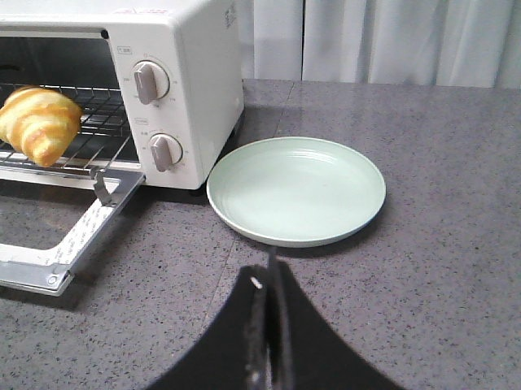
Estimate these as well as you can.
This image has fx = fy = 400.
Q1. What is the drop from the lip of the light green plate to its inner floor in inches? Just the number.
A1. 1

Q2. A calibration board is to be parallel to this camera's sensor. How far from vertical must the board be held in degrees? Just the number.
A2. 37

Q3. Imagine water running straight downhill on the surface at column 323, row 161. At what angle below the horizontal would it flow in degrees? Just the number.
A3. 23

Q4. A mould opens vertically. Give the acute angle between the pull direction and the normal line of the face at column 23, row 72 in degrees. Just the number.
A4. 86

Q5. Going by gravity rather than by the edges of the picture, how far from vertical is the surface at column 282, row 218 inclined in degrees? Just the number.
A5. 88

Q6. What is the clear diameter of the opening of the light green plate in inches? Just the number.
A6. 7

